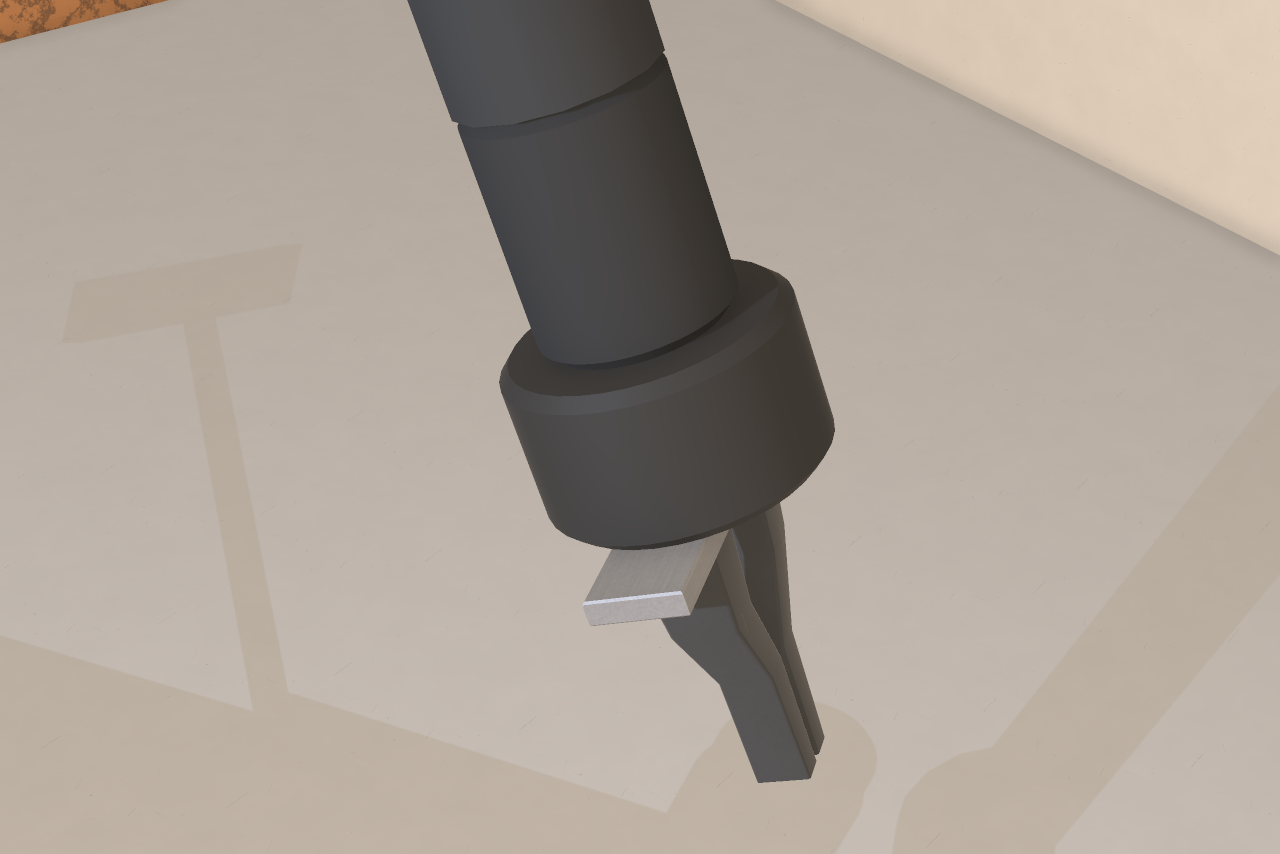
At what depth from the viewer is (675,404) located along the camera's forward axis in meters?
0.442

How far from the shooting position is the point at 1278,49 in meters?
3.258

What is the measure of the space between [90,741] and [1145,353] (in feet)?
5.128

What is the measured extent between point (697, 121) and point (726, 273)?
10.876 ft

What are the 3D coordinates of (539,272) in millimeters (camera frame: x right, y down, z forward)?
(-20, -31, 446)

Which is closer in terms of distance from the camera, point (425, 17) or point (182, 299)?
point (425, 17)

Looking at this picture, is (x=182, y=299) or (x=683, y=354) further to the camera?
(x=182, y=299)

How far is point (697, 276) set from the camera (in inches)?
17.66

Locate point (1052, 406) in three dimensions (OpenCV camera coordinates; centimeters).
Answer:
(56.3, -2.8, 302.9)

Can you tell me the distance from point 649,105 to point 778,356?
5.8 centimetres

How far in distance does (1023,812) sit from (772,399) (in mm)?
2003

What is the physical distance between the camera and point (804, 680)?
514 millimetres

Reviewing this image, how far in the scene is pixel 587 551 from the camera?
8.998ft

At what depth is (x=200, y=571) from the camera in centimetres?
269.7

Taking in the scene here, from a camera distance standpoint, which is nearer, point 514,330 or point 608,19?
point 608,19

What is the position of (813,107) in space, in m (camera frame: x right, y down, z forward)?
(0.296, -0.545, 3.787)

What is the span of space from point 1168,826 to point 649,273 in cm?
204.8

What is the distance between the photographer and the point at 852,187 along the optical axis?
3548mm

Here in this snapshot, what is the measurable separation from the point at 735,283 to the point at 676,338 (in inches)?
0.85

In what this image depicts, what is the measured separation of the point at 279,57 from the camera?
3.921 metres

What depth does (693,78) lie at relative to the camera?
3875 mm
